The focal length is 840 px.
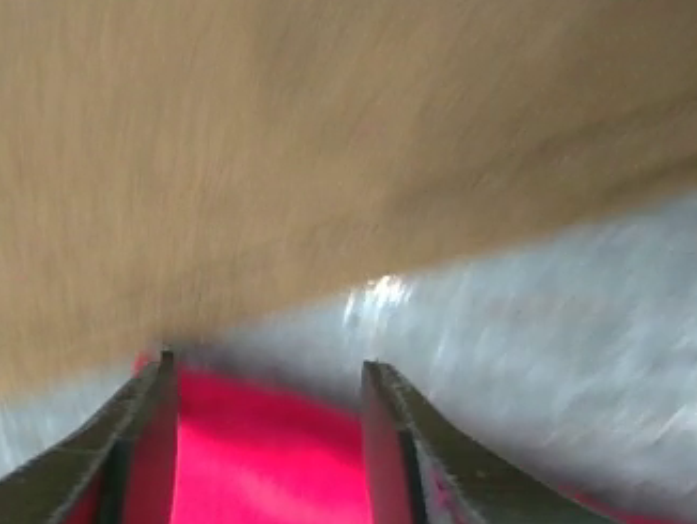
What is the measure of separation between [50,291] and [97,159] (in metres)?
0.054

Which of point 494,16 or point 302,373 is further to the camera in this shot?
point 302,373

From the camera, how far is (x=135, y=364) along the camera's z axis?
25.1 centimetres

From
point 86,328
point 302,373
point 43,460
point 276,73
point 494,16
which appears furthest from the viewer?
point 86,328

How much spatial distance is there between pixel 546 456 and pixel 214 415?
0.274ft

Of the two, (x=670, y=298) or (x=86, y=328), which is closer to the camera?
(x=670, y=298)

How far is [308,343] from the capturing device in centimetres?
22.1

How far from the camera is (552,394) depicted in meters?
0.198

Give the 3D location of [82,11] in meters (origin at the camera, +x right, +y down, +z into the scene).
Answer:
(-0.066, -0.062, 0.203)

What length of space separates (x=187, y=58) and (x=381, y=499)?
12.0 centimetres

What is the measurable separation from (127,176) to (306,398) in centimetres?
7.7

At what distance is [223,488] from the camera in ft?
0.707

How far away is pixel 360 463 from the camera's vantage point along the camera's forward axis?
0.680 ft

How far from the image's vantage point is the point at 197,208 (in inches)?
8.50

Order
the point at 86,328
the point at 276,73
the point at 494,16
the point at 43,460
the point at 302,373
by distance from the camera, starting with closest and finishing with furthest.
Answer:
the point at 43,460, the point at 494,16, the point at 276,73, the point at 302,373, the point at 86,328

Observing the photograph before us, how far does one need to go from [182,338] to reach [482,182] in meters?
0.103

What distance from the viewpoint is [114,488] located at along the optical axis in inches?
3.50

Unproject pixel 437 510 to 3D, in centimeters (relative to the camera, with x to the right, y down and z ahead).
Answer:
(0.9, 2.5, 8.5)

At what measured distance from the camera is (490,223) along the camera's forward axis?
186 millimetres

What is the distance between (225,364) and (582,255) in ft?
0.345

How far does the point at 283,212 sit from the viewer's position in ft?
0.675

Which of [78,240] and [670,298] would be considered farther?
[78,240]

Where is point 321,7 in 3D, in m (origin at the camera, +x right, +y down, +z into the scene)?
(-0.006, -0.054, 0.179)
